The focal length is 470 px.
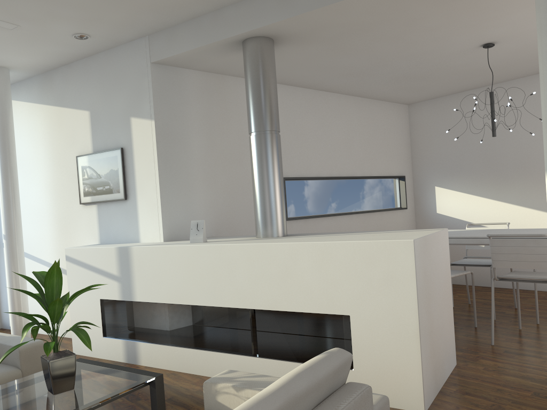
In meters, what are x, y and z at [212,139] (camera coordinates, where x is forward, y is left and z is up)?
(3.91, 0.51, 0.65)

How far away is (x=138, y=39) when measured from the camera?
362 centimetres

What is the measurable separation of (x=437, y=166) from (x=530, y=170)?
41.0 inches

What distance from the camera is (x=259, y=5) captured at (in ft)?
9.89

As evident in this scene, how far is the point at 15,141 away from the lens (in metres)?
4.57

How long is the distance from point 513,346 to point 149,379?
2.40 m

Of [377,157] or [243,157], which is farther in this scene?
[377,157]

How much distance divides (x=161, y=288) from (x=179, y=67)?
5.72 feet

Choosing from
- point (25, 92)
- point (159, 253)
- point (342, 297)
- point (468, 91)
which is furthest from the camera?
point (468, 91)

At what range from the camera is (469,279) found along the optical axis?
5.42 m

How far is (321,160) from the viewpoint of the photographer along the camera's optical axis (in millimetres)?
4793

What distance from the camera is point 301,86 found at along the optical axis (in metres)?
4.58

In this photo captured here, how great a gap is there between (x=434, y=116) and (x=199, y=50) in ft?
10.9

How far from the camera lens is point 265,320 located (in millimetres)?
2765

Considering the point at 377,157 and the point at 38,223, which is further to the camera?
the point at 377,157

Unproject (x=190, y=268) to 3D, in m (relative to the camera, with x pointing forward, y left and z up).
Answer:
(3.05, 0.53, -0.33)

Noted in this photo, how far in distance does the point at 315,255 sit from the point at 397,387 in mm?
775

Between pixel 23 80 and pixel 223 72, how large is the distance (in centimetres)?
198

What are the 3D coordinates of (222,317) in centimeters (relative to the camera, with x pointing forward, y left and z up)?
(295, 32, -62)

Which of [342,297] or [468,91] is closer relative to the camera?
[342,297]

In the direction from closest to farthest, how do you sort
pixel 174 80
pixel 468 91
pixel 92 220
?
1. pixel 174 80
2. pixel 92 220
3. pixel 468 91

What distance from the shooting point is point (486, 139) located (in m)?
5.17

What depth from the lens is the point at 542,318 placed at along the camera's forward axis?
3.82 meters
